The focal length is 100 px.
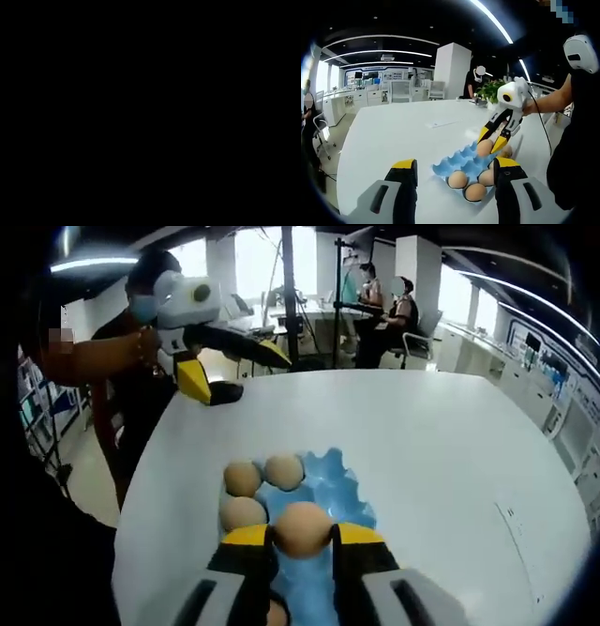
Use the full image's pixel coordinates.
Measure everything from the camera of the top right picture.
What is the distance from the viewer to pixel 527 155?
0.30 m

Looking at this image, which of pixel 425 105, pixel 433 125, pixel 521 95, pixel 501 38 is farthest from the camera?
pixel 501 38

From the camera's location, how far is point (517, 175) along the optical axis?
0.06 m

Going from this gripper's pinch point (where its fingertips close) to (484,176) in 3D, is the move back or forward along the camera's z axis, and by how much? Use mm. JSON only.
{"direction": "forward", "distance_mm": 55}

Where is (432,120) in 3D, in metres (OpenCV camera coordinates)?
(-0.124, 0.041, 0.584)

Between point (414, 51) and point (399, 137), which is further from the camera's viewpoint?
point (414, 51)

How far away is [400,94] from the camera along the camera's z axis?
179.8 centimetres

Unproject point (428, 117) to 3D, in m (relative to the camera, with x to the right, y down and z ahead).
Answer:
(-0.160, 0.026, 0.622)

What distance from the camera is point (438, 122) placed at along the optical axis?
56.4 cm

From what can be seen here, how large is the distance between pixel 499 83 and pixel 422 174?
0.99 m

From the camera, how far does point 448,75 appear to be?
10.839 feet

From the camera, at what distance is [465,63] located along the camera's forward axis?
11.526ft

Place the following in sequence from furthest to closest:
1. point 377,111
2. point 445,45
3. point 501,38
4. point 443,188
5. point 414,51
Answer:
point 414,51 > point 445,45 > point 501,38 > point 377,111 > point 443,188

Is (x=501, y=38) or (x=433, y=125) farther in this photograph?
(x=501, y=38)

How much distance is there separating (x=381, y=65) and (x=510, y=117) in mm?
7842

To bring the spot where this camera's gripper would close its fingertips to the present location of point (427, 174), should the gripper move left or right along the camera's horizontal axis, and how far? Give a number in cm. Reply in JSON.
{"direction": "left", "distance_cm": 6.5}

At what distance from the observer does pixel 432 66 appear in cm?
613.6

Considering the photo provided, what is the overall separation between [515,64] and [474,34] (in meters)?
2.83

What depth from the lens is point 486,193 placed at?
0.14 meters

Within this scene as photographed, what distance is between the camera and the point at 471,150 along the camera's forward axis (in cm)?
30.5

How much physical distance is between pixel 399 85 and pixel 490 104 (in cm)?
167.6

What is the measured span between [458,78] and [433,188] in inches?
144.52

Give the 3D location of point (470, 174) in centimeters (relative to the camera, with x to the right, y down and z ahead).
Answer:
(3.9, 14.9, 20.5)

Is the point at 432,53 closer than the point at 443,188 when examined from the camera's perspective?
No

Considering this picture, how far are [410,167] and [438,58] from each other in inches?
171.66

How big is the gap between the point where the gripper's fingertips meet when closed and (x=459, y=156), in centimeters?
16.4

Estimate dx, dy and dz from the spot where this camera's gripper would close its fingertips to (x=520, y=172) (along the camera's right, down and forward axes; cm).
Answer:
(6.8, 0.7, -5.7)
